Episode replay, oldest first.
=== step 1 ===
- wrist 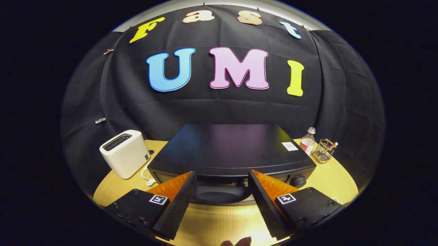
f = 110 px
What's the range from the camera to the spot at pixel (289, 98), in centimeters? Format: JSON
{"answer_cm": 65.3}

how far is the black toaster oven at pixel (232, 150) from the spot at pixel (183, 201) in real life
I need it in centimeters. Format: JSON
{"answer_cm": 15.6}

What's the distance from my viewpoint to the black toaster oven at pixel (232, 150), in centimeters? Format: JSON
{"answer_cm": 21.9}

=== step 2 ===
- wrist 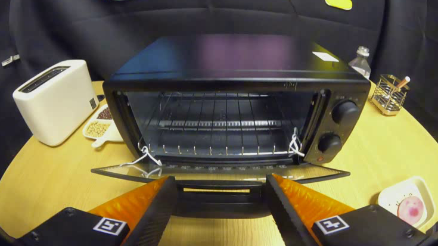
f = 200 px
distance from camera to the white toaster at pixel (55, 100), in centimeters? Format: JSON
{"answer_cm": 30.8}

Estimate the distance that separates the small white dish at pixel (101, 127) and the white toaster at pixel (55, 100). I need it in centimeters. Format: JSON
{"answer_cm": 13.2}

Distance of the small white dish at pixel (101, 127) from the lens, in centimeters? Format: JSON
{"answer_cm": 37.1}

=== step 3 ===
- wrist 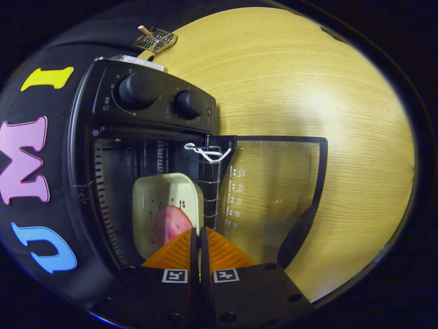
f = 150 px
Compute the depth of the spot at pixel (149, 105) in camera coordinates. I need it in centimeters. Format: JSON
{"answer_cm": 11.0}

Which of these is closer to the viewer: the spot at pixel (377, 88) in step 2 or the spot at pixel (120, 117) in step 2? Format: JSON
{"answer": "spot at pixel (120, 117) in step 2"}

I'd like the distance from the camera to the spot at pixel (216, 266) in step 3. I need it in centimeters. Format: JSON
{"answer_cm": 7.6}

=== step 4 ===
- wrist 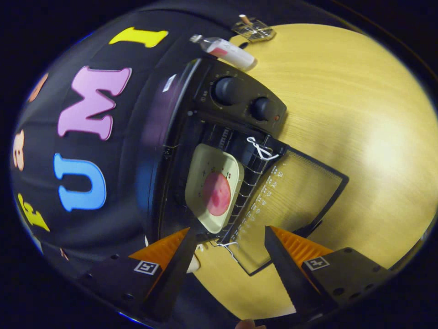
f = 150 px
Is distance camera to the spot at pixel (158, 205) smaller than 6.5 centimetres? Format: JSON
{"answer": false}

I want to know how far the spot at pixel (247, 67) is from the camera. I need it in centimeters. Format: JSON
{"answer_cm": 31.3}

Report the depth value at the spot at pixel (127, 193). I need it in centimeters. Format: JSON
{"answer_cm": 63.4}

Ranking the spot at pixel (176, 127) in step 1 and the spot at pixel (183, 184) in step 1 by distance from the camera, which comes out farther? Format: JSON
{"answer": "spot at pixel (176, 127) in step 1"}

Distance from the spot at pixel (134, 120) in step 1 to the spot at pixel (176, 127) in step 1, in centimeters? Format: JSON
{"answer_cm": 33.4}

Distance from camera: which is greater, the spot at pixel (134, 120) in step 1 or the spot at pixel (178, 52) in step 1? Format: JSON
{"answer": "spot at pixel (134, 120) in step 1"}

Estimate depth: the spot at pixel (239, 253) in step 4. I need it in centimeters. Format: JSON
{"answer_cm": 28.0}

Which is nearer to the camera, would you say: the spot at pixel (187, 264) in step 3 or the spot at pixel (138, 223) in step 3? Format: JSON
{"answer": "spot at pixel (187, 264) in step 3"}

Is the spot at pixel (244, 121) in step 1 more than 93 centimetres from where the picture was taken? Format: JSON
{"answer": false}

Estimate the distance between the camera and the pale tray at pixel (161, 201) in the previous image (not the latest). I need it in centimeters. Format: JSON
{"answer_cm": 19.1}

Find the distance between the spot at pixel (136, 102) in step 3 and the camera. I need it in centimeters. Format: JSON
{"answer_cm": 9.5}

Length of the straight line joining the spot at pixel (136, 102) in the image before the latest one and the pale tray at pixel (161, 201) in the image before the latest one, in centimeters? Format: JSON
{"answer_cm": 15.1}

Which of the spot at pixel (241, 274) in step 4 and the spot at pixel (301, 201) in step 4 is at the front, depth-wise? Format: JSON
{"answer": "spot at pixel (301, 201) in step 4"}

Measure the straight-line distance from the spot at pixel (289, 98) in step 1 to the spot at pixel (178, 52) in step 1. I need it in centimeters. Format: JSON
{"answer_cm": 80.3}

